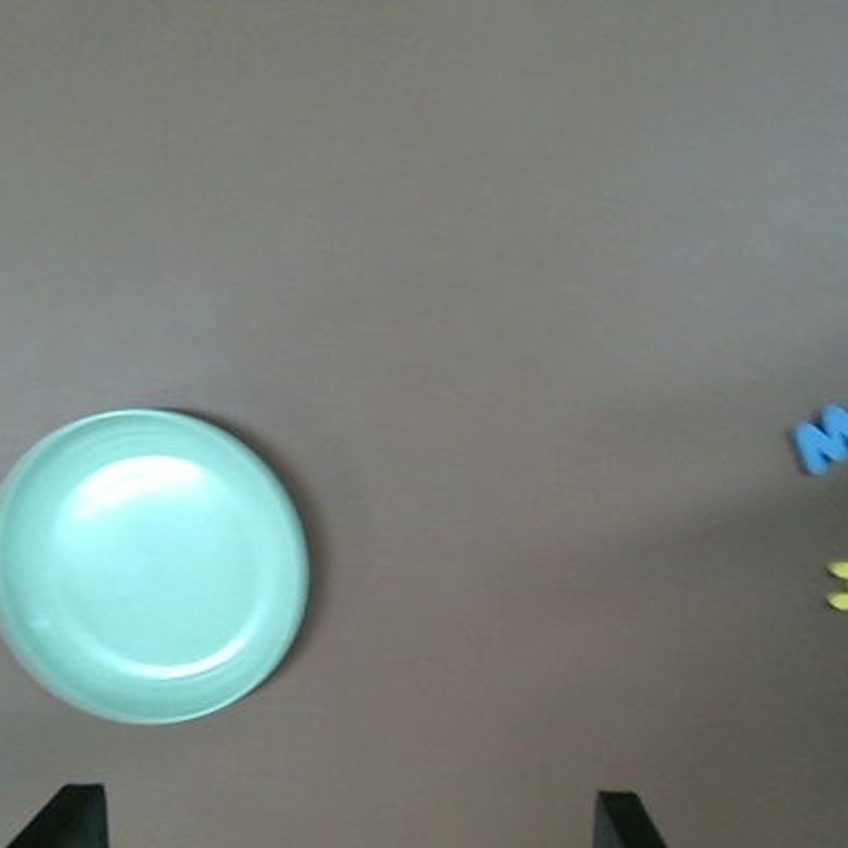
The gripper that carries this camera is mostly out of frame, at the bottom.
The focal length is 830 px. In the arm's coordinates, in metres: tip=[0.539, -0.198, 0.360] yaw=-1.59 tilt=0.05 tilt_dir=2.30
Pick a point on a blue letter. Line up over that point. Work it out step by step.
Blue letter: pixel (821, 446)
Where the gripper would land: (411, 547)
Error right in the picture ≈ 0.253 m
Error up in the picture ≈ 0.059 m
Picture right, in the arm's axes = (cos(yaw), sin(yaw)) = (cos(-1.59), sin(-1.59)) = (-0.019, -1.000)
Picture up, in the arm's axes = (-sin(yaw), cos(yaw)) = (1.000, -0.019)
Move = error right * picture right + error up * picture up = 0.253 * (-0.019, -1.000) + 0.059 * (1.000, -0.019) = (0.054, -0.254) m
Target = tip + move = (0.539, -0.198) + (0.054, -0.254) = (0.593, -0.452) m
Length of the move = sqrt(0.054^2 + (-0.254)^2) = 0.260 m
Lined up to begin with (within 0.02 m)? 0.260 >= 0.02, so no
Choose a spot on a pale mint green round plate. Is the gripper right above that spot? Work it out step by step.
Pale mint green round plate: pixel (145, 555)
Where the gripper would land: (411, 547)
Error right in the picture ≈ -0.170 m
Error up in the picture ≈ -0.002 m
Picture right, in the arm's axes = (cos(yaw), sin(yaw)) = (cos(-1.59), sin(-1.59)) = (-0.019, -1.000)
Picture up, in the arm's axes = (-sin(yaw), cos(yaw)) = (1.000, -0.019)
Move = error right * picture right + error up * picture up = -0.170 * (-0.019, -1.000) + (-0.002) * (1.000, -0.019) = (0.001, 0.170) m
Target = tip + move = (0.539, -0.198) + (0.001, 0.170) = (0.540, -0.028) m
Length of the move = sqrt(0.001^2 + 0.170^2) = 0.170 m
Lined up (within 0.02 m)? 0.170 >= 0.02, so no
